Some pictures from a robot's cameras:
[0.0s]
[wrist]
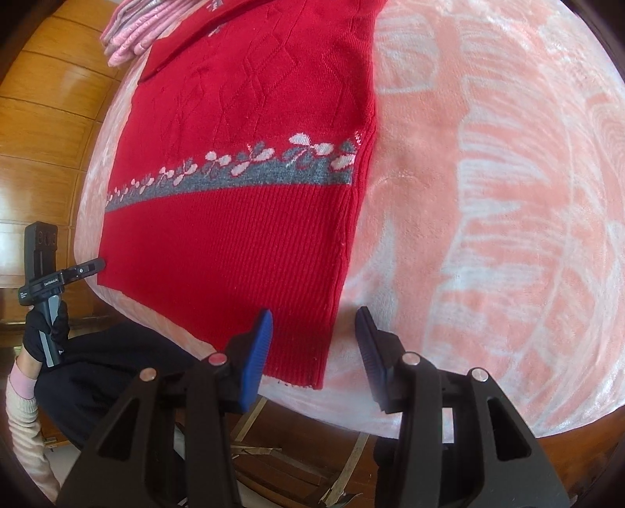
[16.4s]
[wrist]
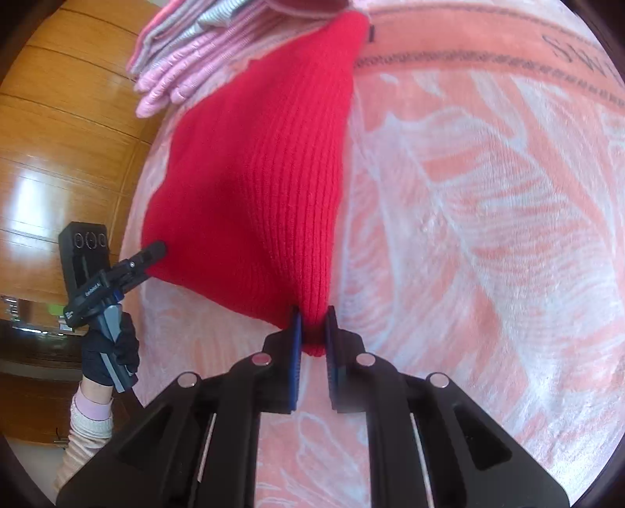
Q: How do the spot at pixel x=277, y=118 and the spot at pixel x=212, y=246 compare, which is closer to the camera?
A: The spot at pixel x=277, y=118
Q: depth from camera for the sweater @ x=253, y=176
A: 12.2 cm
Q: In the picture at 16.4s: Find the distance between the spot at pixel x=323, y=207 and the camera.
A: 11.7 cm
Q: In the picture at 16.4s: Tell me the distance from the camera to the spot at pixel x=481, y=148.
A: 9.9 cm
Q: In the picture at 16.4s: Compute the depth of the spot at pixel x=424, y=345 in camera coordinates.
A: 10.5 cm
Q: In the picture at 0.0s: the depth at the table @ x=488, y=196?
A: 9.2 cm
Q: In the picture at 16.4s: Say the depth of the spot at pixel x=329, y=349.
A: 8.8 cm
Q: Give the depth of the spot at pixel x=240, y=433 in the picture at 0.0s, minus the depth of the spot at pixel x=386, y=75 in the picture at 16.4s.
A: 35.0 cm
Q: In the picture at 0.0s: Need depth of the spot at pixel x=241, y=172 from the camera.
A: 14.9 cm
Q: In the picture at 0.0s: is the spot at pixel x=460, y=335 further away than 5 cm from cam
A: Yes
